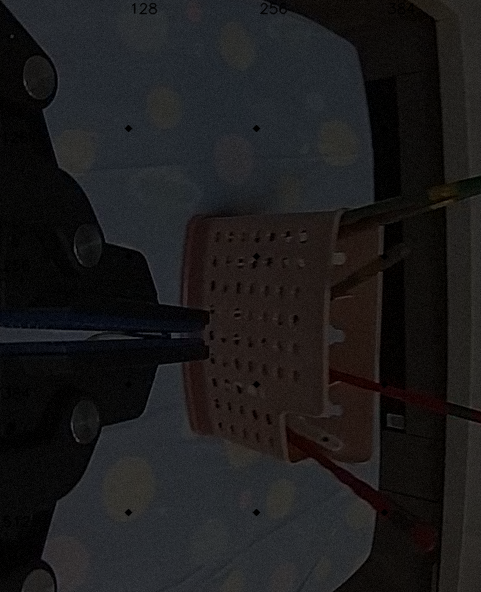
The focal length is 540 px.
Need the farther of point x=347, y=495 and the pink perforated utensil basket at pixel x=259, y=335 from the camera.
point x=347, y=495
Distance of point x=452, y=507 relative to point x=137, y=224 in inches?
27.8
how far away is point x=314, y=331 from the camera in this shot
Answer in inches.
13.7
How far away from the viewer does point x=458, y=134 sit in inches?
28.1
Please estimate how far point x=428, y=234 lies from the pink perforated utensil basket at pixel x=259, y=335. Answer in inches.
19.5
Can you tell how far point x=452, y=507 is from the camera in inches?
31.6
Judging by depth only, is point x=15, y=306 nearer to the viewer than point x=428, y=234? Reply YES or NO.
YES.
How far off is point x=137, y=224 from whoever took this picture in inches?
15.9
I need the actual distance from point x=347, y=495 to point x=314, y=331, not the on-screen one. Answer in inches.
14.4
